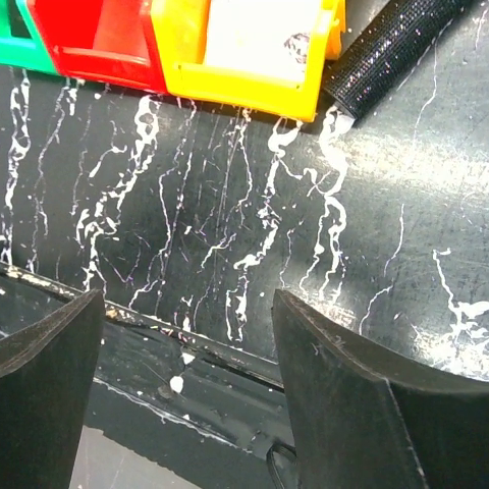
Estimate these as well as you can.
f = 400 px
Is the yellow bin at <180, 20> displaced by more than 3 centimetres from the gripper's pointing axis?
No.
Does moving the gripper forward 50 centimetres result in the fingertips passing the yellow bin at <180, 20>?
Yes.
